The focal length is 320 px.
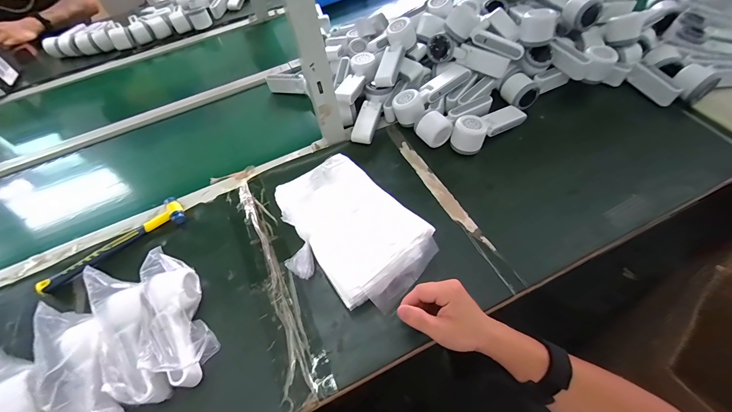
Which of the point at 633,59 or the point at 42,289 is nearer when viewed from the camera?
the point at 42,289

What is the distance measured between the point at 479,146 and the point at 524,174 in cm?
15.0

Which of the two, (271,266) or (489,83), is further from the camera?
(489,83)

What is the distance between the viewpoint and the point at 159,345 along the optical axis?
404 mm

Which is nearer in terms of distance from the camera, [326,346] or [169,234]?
[326,346]

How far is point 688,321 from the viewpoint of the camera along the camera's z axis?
53.1cm

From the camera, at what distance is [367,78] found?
2.272 ft

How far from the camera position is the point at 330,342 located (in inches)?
17.07

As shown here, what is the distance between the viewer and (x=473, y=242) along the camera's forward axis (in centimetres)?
50.6

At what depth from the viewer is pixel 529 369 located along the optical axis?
0.373 metres

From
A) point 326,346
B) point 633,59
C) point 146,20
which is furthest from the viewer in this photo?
point 146,20

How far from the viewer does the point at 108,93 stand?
4.801 feet

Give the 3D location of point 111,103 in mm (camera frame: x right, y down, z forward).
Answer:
(-1195, -480, 1484)

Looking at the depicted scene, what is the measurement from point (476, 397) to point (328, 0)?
112.6cm

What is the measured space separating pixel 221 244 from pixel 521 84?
2.180 feet

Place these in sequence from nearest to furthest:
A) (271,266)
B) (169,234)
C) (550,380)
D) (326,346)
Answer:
1. (550,380)
2. (326,346)
3. (271,266)
4. (169,234)

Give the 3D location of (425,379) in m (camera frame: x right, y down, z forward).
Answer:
(0.102, 0.299, 0.546)

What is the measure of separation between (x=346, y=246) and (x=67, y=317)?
39.1cm

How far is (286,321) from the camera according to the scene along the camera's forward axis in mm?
460

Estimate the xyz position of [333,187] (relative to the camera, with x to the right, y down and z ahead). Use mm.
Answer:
(-55, -31, 528)

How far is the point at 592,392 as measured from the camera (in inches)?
14.40

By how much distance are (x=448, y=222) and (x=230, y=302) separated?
373 millimetres

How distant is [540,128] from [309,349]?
0.612m
